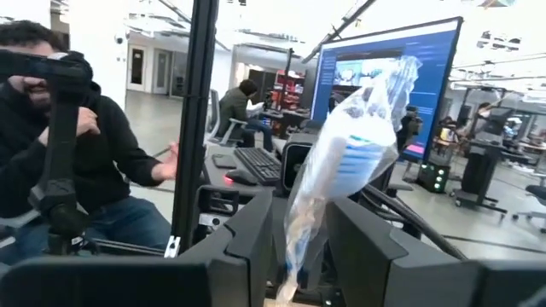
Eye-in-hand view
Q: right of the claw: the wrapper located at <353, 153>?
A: yes
